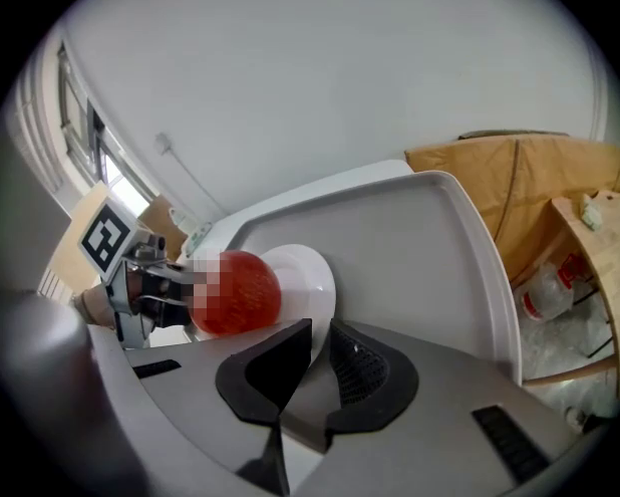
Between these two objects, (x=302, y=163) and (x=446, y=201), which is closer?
(x=446, y=201)

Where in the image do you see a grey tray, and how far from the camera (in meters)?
[421,242], 0.127 meters

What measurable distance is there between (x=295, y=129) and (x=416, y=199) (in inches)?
17.35

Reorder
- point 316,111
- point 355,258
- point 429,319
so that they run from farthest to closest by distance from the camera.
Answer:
point 316,111 → point 355,258 → point 429,319

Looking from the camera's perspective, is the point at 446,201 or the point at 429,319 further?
the point at 446,201

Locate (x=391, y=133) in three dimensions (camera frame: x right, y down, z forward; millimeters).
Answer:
(240, -344, 348)

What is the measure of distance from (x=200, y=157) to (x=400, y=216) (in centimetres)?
79.9

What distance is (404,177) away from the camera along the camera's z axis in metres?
0.166

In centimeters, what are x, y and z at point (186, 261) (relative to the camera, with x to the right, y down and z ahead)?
(-58.7, 6.3, 60.8)

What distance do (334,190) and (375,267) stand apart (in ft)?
0.687

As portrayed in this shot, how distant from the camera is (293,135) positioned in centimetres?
42.2

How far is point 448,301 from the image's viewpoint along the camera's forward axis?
0.087 meters

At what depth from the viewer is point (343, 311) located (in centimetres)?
13.0

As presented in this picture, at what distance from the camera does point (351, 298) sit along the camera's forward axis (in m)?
0.133

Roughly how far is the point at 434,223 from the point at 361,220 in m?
0.085

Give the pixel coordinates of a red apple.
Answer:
(236, 291)

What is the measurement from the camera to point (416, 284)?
0.358 ft

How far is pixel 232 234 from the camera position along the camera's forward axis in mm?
463

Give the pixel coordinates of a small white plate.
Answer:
(312, 276)

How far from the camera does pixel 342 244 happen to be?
0.177 metres
